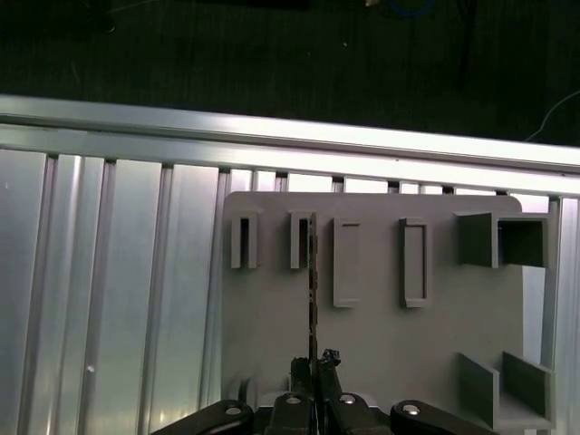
The grey fixture tray at pixel (381, 335) has a depth from the camera of 24 cm.
The distance from the grey fixture tray at pixel (381, 335) to the surface at (290, 133) is 15 cm.
A straight line from the surface at (120, 274) to the surface at (241, 356) would be 10 cm long.
distance from the surface at (430, 362) to the surface at (158, 367) is roughly 19 cm
The estimated depth of the surface at (164, 187) from the camera is 25 cm.
As for the surface at (335, 106) and the surface at (430, 362), the farther away is the surface at (335, 106).
In this image, the depth of the surface at (290, 133) is roughly 25 cm.
Straight-line distance, the surface at (335, 106) to the surface at (164, 187): 90 cm.
